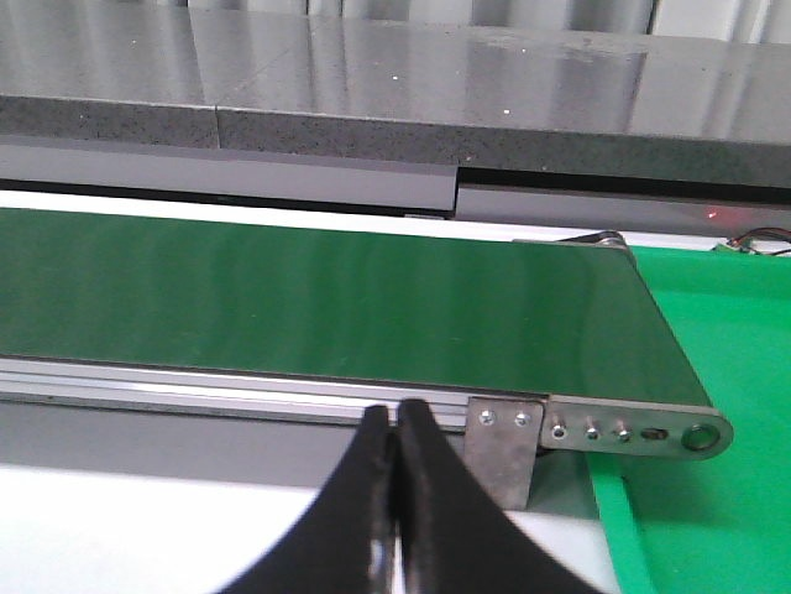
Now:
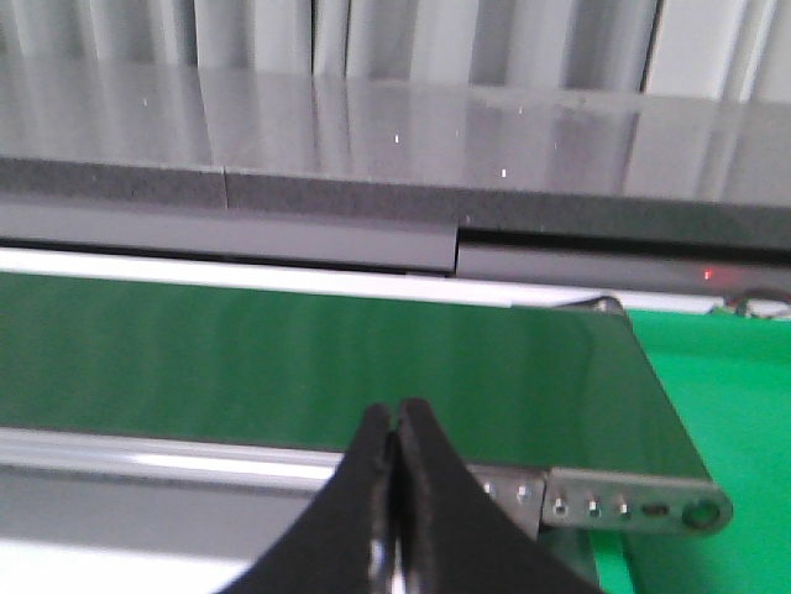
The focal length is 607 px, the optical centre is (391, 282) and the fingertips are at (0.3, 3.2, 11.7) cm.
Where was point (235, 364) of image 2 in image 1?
[233, 298]
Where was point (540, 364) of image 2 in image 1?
[541, 296]
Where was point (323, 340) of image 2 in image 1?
[321, 275]
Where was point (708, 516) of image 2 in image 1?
[708, 439]
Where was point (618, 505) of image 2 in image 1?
[617, 429]
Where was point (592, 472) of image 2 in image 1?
[591, 398]
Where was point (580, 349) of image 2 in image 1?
[581, 283]
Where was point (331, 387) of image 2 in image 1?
[331, 319]
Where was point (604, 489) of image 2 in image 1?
[604, 414]
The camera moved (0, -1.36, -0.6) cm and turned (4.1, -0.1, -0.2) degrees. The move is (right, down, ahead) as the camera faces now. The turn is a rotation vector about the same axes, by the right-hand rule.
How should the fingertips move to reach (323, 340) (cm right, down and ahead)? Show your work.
In image 1: (321, 275)
Lens distortion: small
Without the rotation = (321, 275) rotated by (-4.1, 0.1, 0.2) degrees = (322, 318)
Parallax in y = 318 − 340 = -22 px
Pixels from centre = 318 − 282 = 36 px
Depth = (focal length × move down − pixels from centre × move ahead) ÷ parallax = (607 × (-1.36) − 36 × (-0.6)) ÷ (-22) = (-825.52 − (-21.6)) ÷ (-22) = -803.92 ÷ (-22) = 36.5 cm
Right of the camera = (x − centre x) × depth ÷ focal length = (323 − 391) × 36.5 ÷ 607 = -4.1 cm
Down from the camera = (y − centre y) × depth ÷ focal length = (340 − 282) × 36.5 ÷ 607 = 3.5 cm
From the fingertips = (right, down, depth) − fingertips = (-4.1, 3.5, 36.5) − (0.3, 3.2, 11.7) = (-4.4, 0.3, 24.8) cm
Is that point where the fingertips would close? no
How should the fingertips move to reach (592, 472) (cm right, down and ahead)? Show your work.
In image 1: (591, 398)
Lens distortion: small
Without the rotation = (591, 398) rotated by (-4.1, 0.1, 0.2) degrees = (595, 445)
Parallax in y = 445 − 472 = -27 px
Pixels from centre = 445 − 282 = 163 px
Depth = (focal length × move down − pixels from centre × move ahead) ÷ parallax = (607 × (-1.36) − 163 × (-0.6)) ÷ (-27) = (-825.52 − (-97.8)) ÷ (-27) = -727.72 ÷ (-27) = 27.0 cm
Right of the camera ≈ 8.9 cm
Down from the camera ≈ 8.3 cm
From the fingertips = (right, down, depth) − fingertips = (8.9, 8.3, 27.0) − (0.3, 3.2, 11.7) = (8.6, 5.1, 15.3) cm
Is that point where the fingertips would close? no
